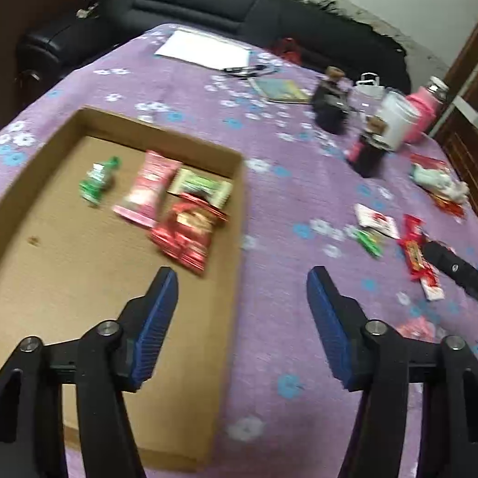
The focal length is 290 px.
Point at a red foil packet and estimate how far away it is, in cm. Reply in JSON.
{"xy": [189, 235], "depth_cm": 23.5}
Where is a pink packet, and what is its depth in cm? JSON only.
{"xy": [151, 191], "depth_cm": 25.2}
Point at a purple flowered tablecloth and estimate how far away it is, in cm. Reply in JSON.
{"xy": [293, 182], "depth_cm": 35.8}
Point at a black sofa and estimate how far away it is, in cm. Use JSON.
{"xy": [237, 16], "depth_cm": 121.9}
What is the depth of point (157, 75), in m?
0.42
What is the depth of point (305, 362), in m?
0.21
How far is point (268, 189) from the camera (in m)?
0.34
